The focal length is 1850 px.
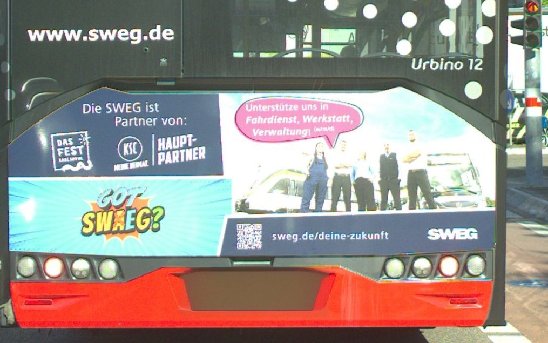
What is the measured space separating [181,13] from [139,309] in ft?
4.79

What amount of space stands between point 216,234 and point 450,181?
1.17 meters

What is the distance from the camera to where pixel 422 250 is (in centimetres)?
910

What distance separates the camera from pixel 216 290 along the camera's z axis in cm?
916

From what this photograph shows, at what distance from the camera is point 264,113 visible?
9450 mm

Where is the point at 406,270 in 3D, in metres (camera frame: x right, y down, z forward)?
(0.65, 0.48, 9.12)

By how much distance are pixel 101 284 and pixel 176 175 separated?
2.26ft

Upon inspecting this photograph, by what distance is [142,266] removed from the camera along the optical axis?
913 cm

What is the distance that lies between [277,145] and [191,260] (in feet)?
2.69

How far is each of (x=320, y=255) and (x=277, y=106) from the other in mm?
795

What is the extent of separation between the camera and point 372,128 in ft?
29.6

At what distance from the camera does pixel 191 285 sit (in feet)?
29.9

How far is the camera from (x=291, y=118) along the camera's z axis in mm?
9157

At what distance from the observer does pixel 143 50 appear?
29.3 ft

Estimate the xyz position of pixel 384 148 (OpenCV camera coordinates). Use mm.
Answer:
(540, -113, 9038)

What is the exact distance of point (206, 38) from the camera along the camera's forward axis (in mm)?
9027

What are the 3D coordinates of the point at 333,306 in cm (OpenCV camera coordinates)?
(30, 66, 910)

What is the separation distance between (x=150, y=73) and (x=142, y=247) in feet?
2.77
